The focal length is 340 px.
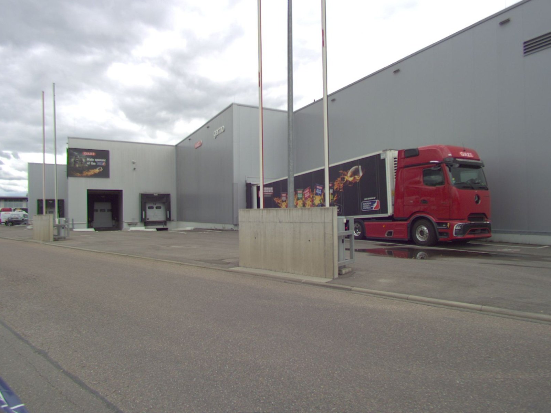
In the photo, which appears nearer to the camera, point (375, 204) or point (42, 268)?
point (42, 268)

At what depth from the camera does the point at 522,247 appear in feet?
41.2

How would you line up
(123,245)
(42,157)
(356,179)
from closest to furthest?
(123,245)
(356,179)
(42,157)

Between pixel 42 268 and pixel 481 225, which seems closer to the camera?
pixel 42 268

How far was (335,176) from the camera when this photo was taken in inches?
705

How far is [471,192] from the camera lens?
42.1 feet

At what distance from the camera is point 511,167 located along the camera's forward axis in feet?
47.7

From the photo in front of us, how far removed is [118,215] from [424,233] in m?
40.1

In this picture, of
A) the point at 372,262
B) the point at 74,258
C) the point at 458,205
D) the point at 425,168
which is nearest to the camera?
the point at 372,262

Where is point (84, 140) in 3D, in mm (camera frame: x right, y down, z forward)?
(-20694, -6986, 36492)

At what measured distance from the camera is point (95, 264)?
9787 millimetres

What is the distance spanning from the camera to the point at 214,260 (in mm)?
9955

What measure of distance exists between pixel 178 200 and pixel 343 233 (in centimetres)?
3489

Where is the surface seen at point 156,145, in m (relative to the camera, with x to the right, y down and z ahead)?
(-14.18, -7.06, 40.27)

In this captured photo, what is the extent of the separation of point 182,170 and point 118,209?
11.8m

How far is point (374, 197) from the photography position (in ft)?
51.3

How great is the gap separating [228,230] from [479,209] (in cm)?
1701

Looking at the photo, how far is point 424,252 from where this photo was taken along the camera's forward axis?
13.5 metres

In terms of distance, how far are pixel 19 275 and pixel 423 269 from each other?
963 cm

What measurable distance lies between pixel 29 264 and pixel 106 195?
3712 centimetres

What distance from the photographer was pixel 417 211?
45.5ft

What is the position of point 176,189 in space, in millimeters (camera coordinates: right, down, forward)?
(-12023, -2062, 41226)

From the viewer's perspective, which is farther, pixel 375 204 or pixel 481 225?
pixel 375 204
